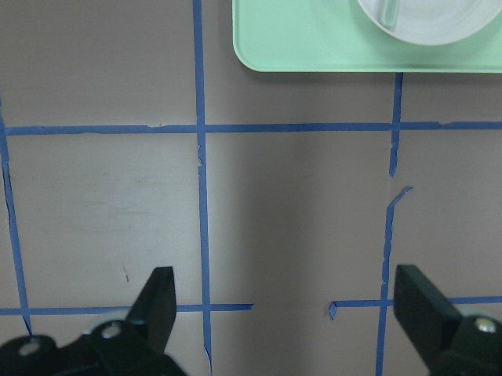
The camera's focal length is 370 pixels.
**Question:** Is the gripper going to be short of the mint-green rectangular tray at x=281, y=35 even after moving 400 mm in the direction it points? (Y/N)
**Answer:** N

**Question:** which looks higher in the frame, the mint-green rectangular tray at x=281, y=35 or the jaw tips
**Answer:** In the frame, the mint-green rectangular tray at x=281, y=35 appears higher than the jaw tips.

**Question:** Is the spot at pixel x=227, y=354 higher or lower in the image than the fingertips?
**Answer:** The spot at pixel x=227, y=354 is lower in the image.

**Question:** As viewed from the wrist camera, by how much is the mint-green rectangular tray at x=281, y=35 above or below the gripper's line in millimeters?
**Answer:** The mint-green rectangular tray at x=281, y=35 is 155 mm up.

